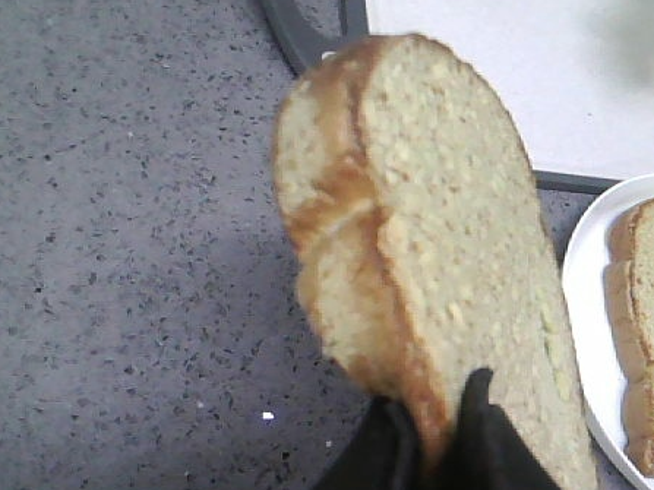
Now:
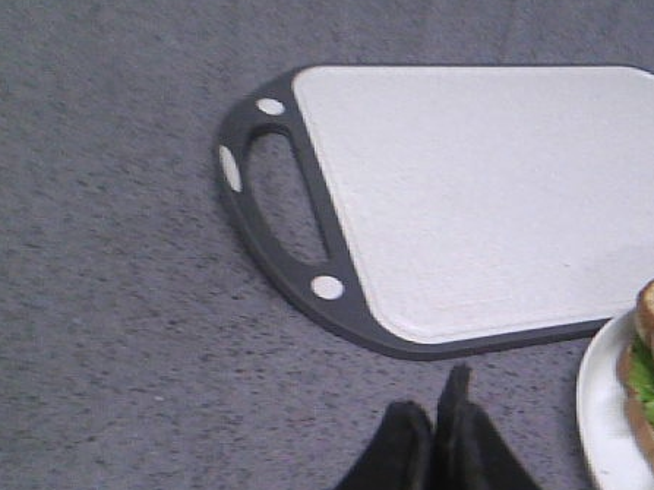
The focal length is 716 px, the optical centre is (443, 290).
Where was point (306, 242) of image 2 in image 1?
[322, 8]
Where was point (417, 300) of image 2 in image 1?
hidden
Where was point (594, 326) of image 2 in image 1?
[599, 185]
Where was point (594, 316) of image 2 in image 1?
[603, 174]
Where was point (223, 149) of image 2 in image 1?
out of view
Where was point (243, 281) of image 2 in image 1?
[245, 32]
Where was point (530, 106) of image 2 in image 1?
out of view
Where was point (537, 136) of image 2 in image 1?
out of view
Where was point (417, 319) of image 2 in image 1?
hidden
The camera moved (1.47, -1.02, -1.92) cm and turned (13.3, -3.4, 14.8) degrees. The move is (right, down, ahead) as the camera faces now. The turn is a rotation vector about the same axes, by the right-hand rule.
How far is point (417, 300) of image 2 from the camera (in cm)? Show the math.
Match in image 1: hidden, so can't triangulate
Estimated depth ≈ 37.6 cm
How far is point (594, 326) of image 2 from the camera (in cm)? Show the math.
Match in image 1: (599, 185)
Lens distortion: small
Corrected for the turn = (599, 185) rotated by (-13.3, 3.4, -14.8) degrees = (631, 308)
Disparity in x = 631 − 594 = 37 px
Pixels from centre = 631 − 443 = 188 px
Depth = (focal length × move right − pixels from centre × move ahead) / disparity = (716 × 1.47 − 188 × (-1.92)) / 37 = (1052.52 − (-360.96)) / 37 = 1413.48 / 37 = 38.2 cm
